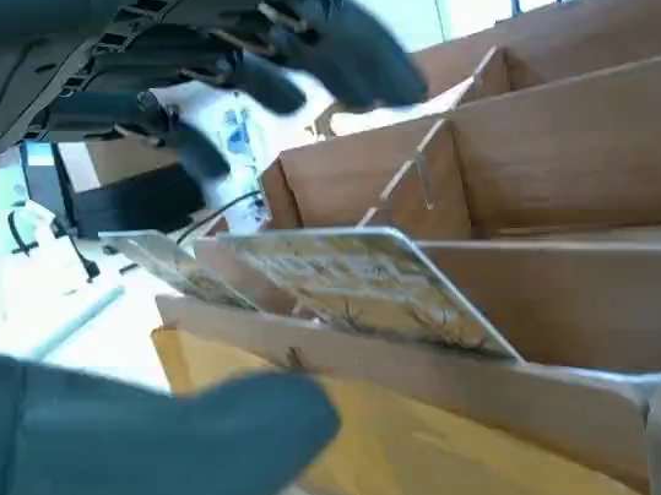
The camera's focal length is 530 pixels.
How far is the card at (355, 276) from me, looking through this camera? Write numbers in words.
ten centimetres
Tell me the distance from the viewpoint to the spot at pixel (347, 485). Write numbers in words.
sixteen centimetres
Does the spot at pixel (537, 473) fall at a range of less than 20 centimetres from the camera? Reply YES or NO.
YES
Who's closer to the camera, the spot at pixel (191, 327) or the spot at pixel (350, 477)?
the spot at pixel (350, 477)
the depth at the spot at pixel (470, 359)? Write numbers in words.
eleven centimetres
